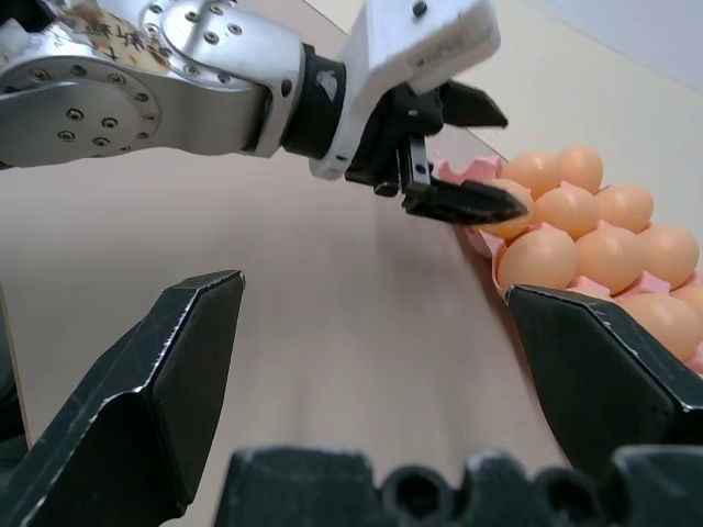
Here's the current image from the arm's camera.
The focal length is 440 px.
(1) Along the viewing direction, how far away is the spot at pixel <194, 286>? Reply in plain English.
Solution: Somewhere near 3.1 inches.
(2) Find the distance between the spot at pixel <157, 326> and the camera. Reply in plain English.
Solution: About 2.6 inches from the camera.
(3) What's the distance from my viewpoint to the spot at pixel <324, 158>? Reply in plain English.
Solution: About 8.4 inches.
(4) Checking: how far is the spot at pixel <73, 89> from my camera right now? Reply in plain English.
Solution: It's roughly 6.1 inches from the lens.
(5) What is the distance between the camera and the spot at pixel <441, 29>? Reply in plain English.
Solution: Approximately 6.0 inches.
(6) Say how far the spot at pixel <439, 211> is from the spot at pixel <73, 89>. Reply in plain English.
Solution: Somewhere around 6.5 inches.
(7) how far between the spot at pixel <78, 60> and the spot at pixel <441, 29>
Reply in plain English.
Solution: Just about 5.0 inches.
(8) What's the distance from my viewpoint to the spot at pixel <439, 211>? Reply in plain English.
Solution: Maybe 8.8 inches.
